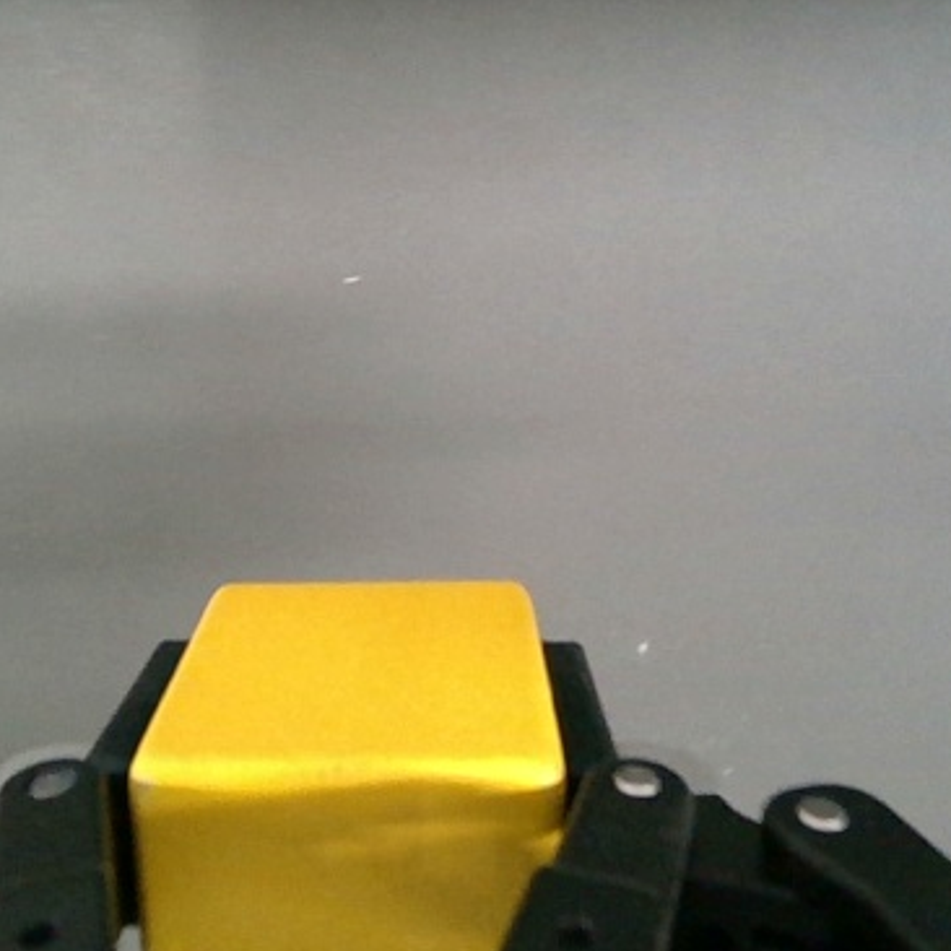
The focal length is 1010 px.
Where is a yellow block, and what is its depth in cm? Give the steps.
Location: (346, 770)
Edges: (131, 776), (562, 776)
Size in pixels = 562 - 131 = 431 px
Physical size ≈ 4.6 cm
Depth = focal length * physical size / size in pixels = 1010 * 4.6 / 431 = 10.8 cm
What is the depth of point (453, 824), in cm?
10.5
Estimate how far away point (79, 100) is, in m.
0.430
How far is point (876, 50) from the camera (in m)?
0.428
